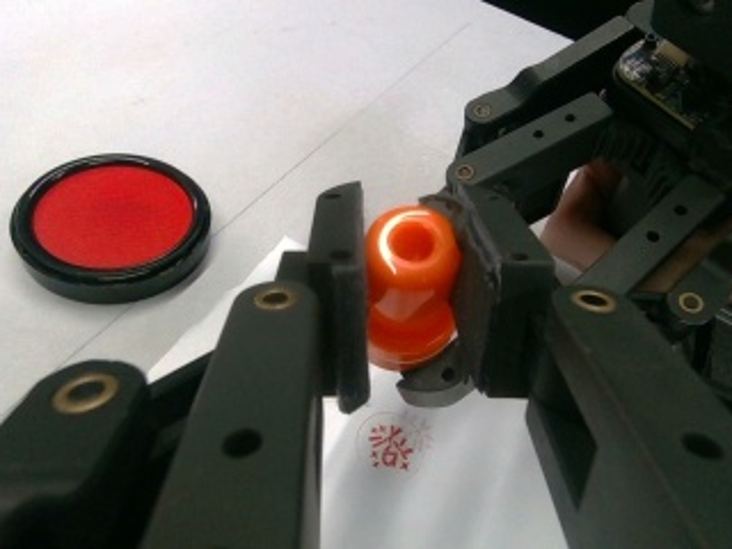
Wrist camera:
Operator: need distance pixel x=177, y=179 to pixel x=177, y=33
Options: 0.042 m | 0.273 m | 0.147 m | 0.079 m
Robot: 0.147 m
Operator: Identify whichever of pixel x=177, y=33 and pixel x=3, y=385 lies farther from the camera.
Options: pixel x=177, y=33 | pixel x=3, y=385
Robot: pixel x=177, y=33
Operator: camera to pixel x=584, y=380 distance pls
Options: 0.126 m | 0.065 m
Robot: 0.065 m
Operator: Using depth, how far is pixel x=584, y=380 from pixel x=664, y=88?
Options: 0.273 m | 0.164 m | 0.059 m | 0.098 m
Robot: 0.098 m
